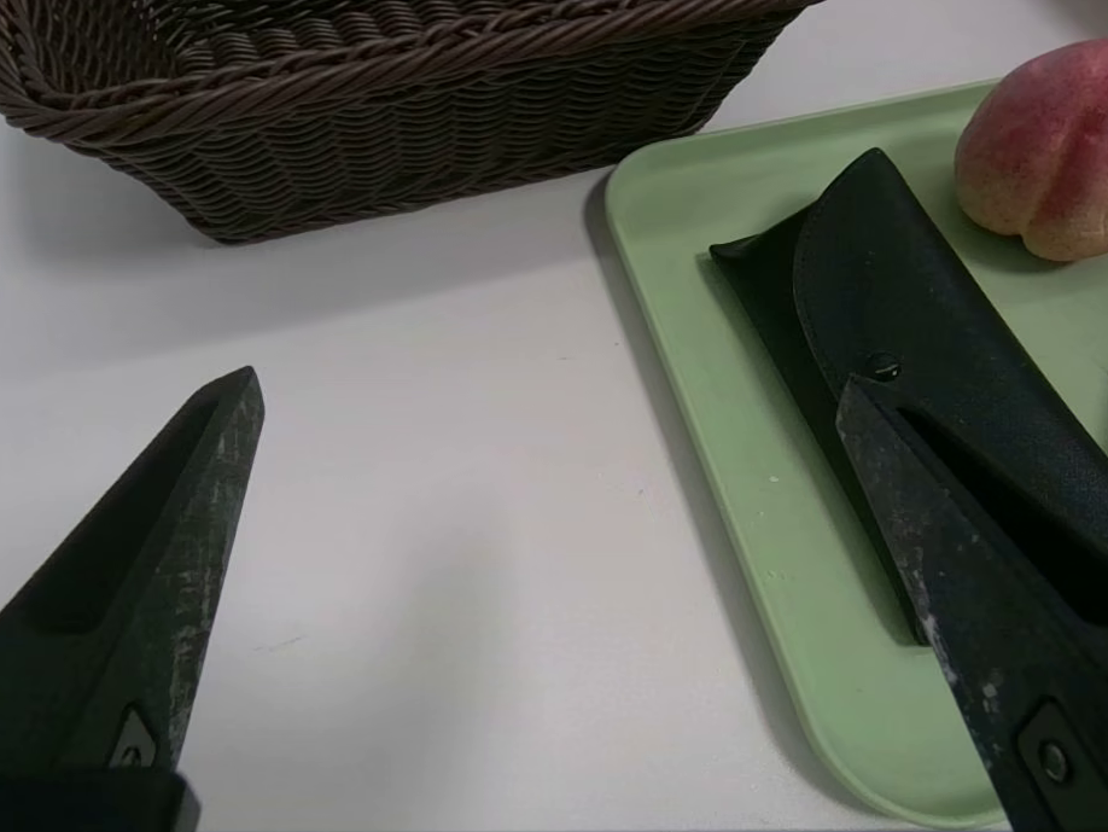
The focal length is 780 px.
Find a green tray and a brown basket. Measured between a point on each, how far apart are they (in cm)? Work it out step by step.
Green tray: at (700, 190), depth ≈ 33.3 cm
Brown basket: at (303, 103), depth ≈ 24.1 cm
Gap across the image ≈ 14.9 cm
Depth gap = 33.3 - 24.1 = 9.2 cm
Straight-line distance = sqrt(gap across the image^2 + depth gap^2) = sqrt(14.9^2 + 9.2^2) = 17.5 cm
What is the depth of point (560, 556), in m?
0.261
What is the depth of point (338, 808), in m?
0.227
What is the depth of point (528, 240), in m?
0.329
